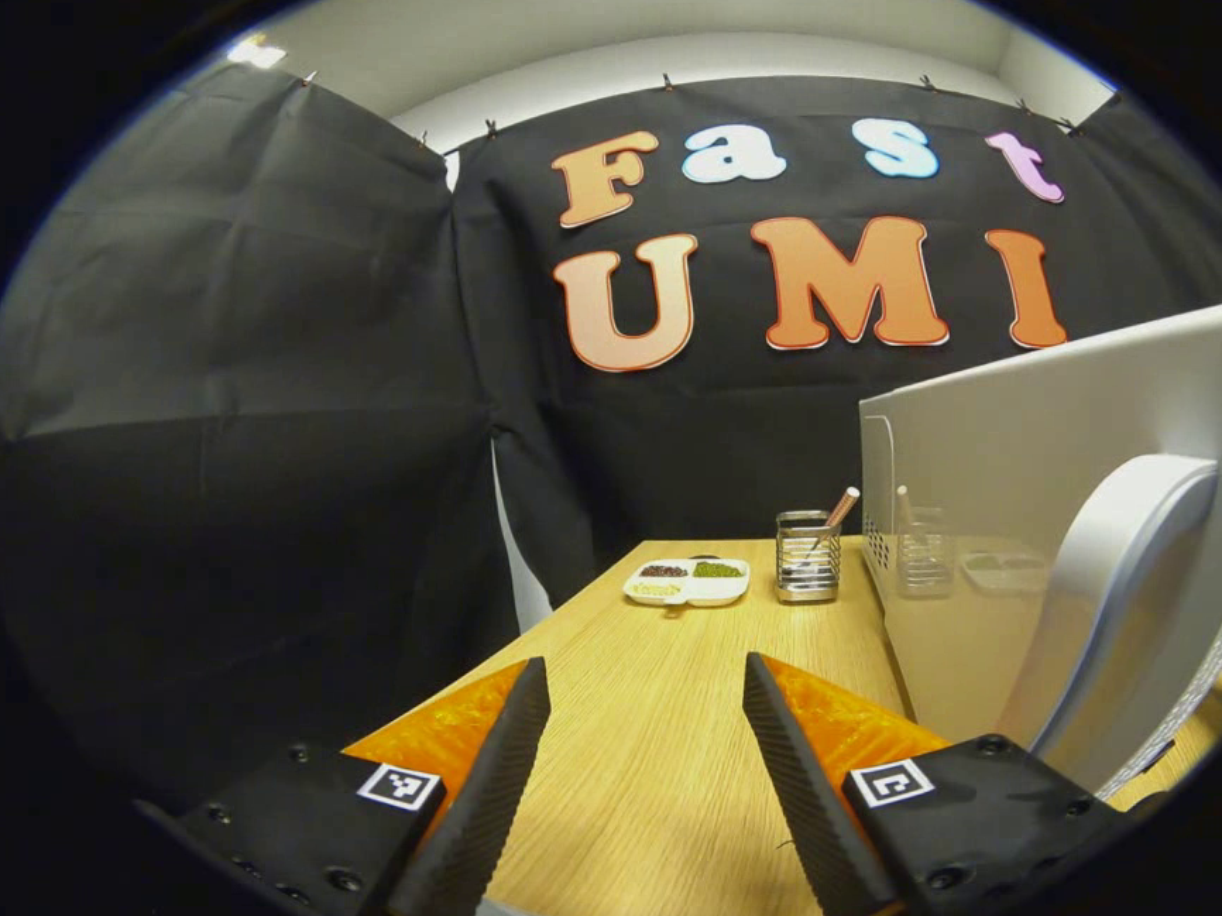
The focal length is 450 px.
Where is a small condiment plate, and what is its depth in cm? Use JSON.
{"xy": [703, 590], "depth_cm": 54.7}
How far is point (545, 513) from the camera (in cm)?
105.4
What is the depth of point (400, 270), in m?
0.78
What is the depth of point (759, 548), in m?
0.80
